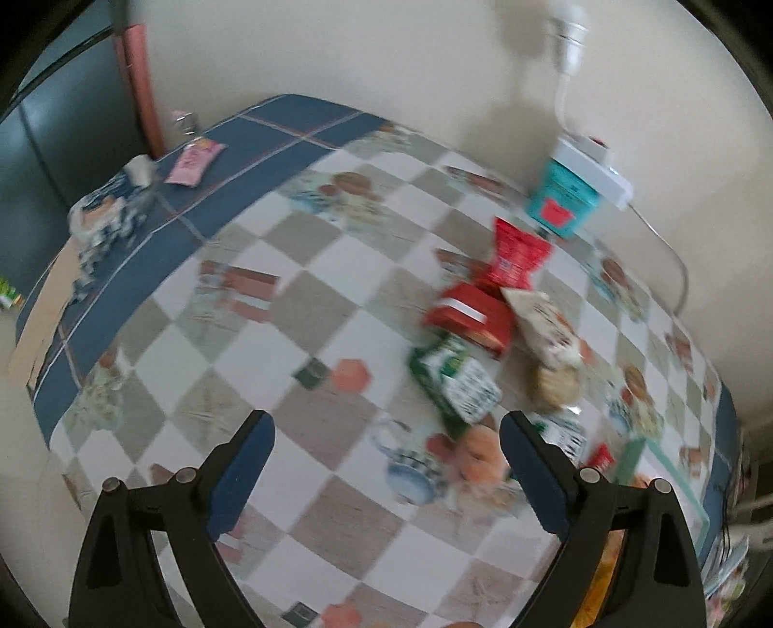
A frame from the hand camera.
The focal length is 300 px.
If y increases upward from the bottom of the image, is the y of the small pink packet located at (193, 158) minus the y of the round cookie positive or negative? positive
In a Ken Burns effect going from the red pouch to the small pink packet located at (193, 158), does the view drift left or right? left
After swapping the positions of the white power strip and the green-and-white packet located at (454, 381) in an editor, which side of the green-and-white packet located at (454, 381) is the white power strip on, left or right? left
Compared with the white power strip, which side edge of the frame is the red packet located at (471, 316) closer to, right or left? left
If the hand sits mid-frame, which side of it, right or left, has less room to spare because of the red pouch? right
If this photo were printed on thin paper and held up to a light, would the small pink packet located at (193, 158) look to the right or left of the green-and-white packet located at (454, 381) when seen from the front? left
